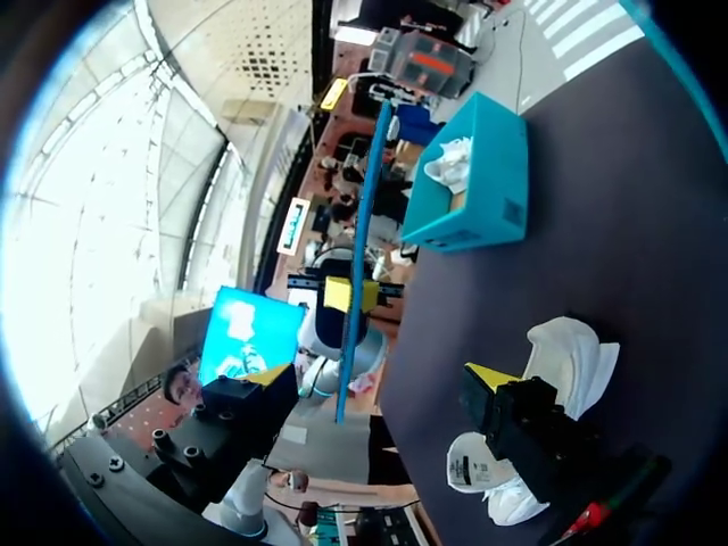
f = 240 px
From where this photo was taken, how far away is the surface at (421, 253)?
92 cm

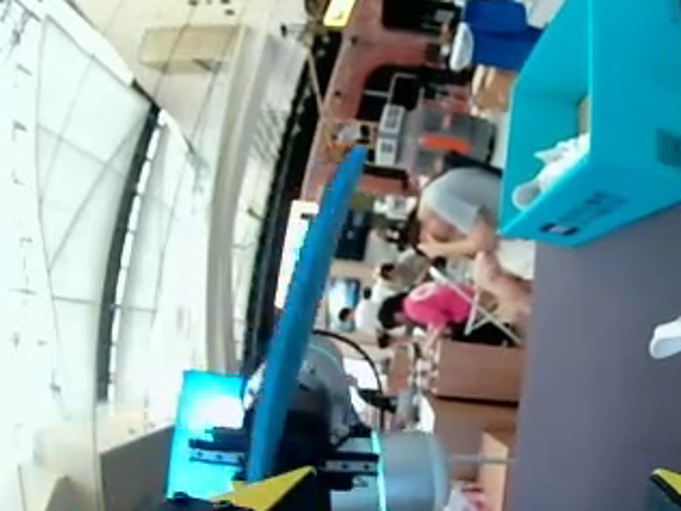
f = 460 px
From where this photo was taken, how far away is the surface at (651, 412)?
40 cm

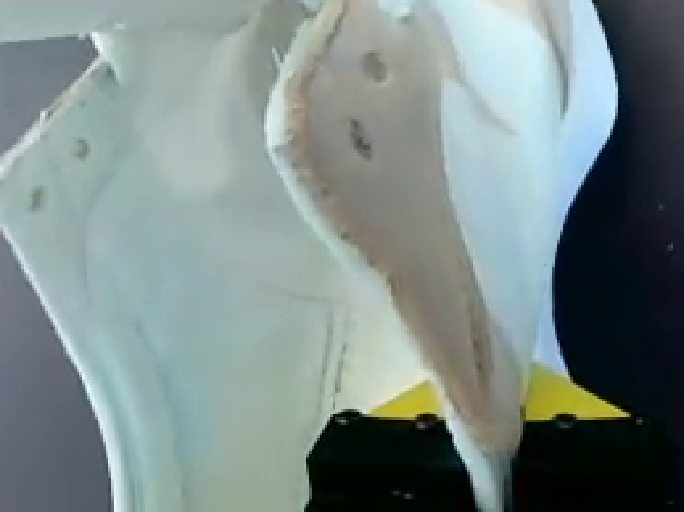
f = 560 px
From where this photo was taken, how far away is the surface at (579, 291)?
15 cm

